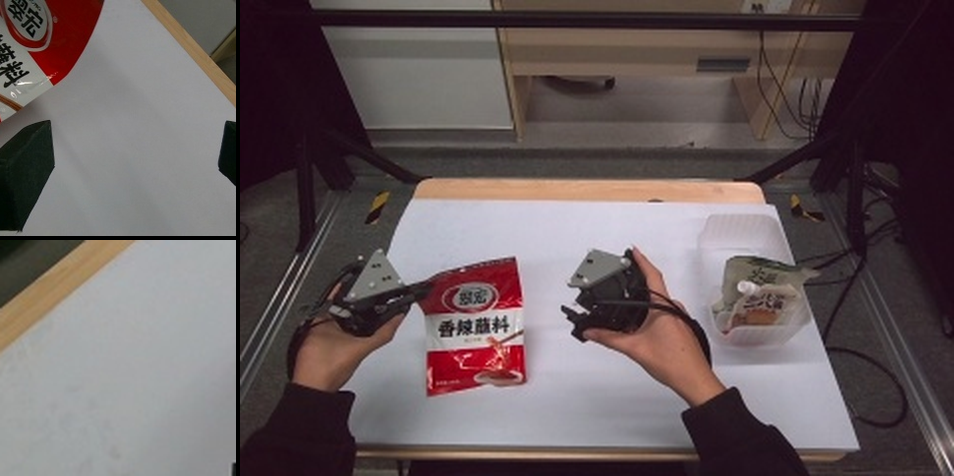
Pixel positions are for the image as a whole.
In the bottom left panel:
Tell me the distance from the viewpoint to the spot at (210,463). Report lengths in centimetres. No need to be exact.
26 cm.
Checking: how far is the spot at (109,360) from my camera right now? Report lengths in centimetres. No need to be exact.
35 cm.
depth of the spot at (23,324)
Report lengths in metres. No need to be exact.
0.47 m.
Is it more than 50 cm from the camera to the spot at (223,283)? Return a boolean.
False
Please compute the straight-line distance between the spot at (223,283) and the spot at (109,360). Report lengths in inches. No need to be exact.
4 in.
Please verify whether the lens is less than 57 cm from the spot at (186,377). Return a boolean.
True
